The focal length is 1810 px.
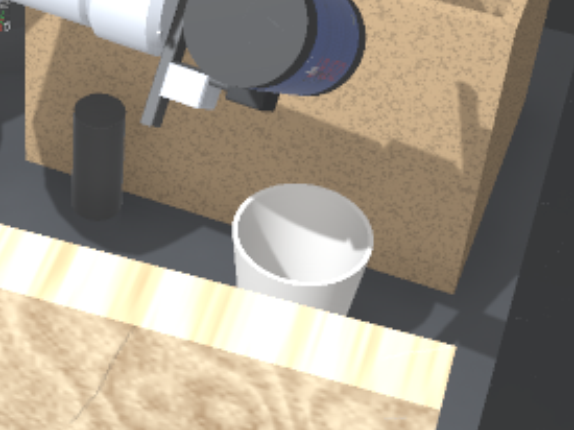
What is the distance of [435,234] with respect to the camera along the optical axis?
1.149 m

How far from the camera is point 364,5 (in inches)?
41.09

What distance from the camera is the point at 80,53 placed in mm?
1142

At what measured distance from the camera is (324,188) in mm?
1105

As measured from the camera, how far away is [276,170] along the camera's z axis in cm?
115.6

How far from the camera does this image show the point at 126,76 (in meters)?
1.142

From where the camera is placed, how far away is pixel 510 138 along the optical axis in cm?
128.1
